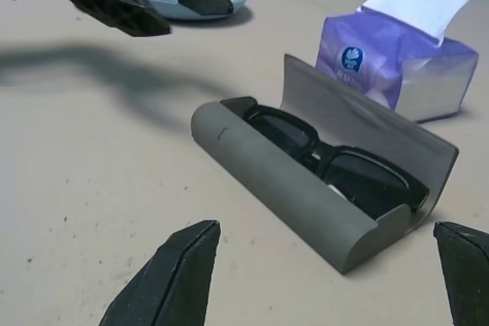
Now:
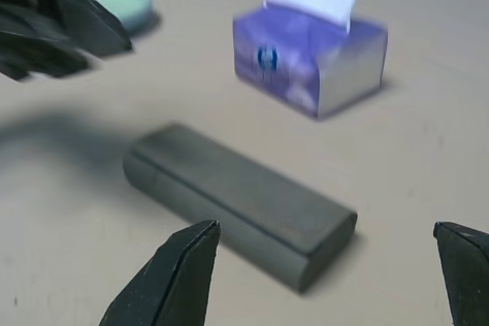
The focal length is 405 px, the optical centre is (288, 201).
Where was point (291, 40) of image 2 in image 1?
[380, 46]
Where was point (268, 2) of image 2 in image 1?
[363, 7]
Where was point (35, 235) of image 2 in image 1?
[95, 165]
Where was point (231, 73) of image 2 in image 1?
hidden
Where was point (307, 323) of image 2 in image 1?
[349, 310]
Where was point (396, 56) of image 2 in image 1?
[478, 89]
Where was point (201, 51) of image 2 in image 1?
[284, 45]
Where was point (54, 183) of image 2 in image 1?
[123, 125]
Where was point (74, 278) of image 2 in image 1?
[124, 210]
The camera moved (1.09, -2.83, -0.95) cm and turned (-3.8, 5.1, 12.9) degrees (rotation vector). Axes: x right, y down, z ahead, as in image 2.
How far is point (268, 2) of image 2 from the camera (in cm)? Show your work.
Match in image 1: (363, 7)
Lens distortion: small
Without the rotation = (363, 7) rotated by (3.8, -5.1, -12.9) degrees = (279, -34)
Disparity in y = -34 - 2 = -36 px
Pixels from centre = -34 - 201 = -235 px
Depth = (focal length * move down - pixels from centre * move ahead) / disparity = (405 * (-2.83) - (-235) * (-0.95)) / (-36) = (-1146.15 - 223.25) / (-36) = -1369.4 / (-36) = 38.0 cm
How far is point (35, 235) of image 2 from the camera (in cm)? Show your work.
Match in image 1: (95, 165)
Lens distortion: too large to triangulate
Estimated depth: about 23.3 cm
